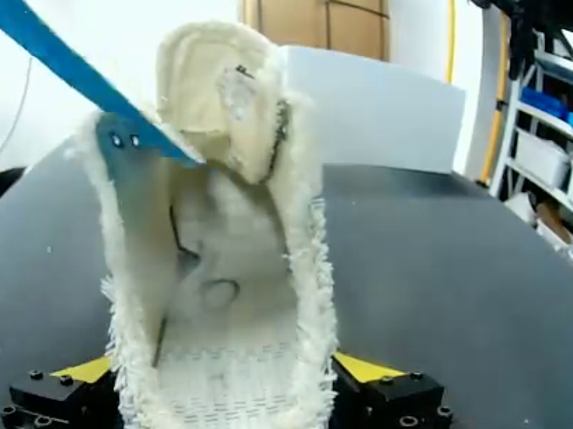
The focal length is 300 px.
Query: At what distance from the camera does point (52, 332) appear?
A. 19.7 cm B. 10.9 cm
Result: B. 10.9 cm
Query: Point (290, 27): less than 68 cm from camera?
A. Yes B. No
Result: B. No
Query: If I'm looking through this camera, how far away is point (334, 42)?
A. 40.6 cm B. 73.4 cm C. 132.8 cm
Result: C. 132.8 cm
